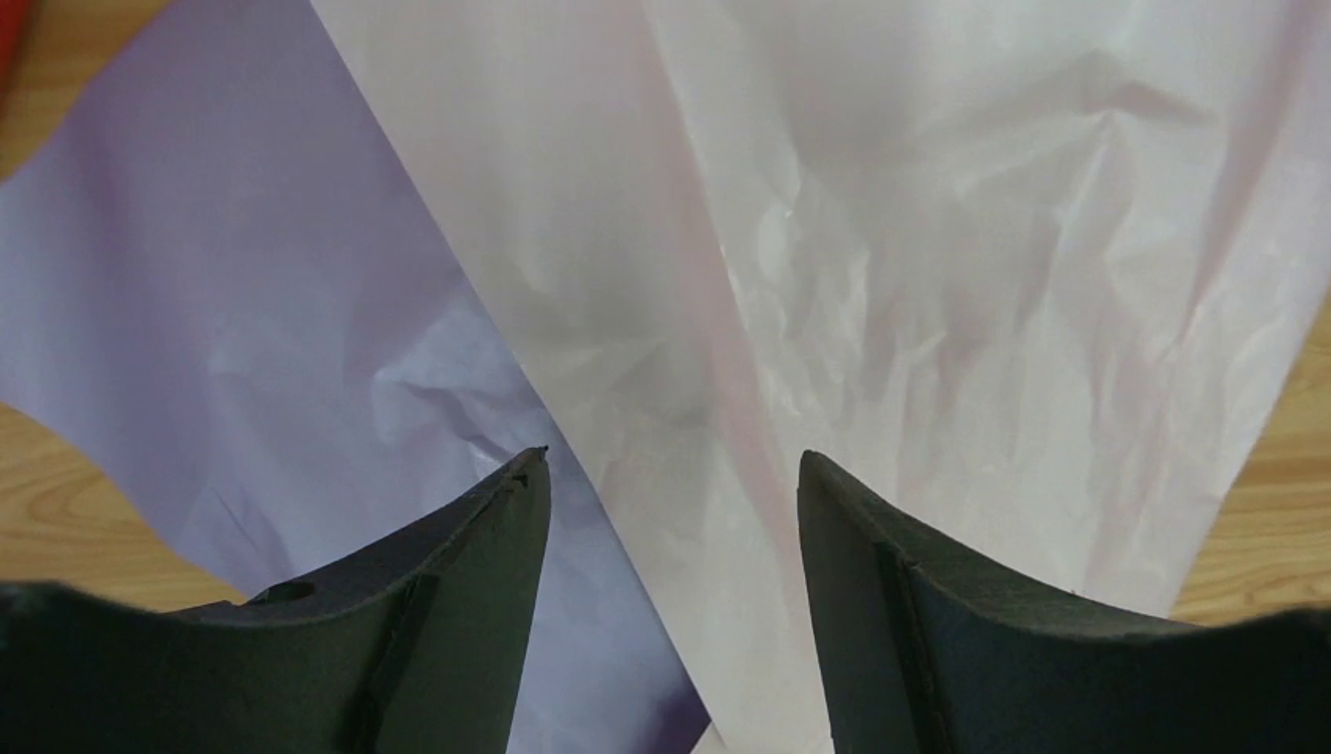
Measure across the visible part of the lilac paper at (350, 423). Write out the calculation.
Actual size ≈ 13.7 cm
Edge pixels: (162, 534), (498, 337)
Size in pixels = √((498 − 162)² + (534 − 337)²) = 389 px
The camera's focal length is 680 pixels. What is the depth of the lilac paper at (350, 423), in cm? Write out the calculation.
Depth = focal length × actual size / size in pixels = 680 × 13.7 / 389 = 23.9 cm
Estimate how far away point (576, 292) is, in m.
0.227
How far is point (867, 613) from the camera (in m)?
0.096
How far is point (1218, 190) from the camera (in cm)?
20.4
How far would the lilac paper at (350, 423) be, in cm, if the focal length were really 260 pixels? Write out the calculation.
Depth = focal length × actual size / size in pixels = 260 × 13.7 / 389 = 9.2 cm
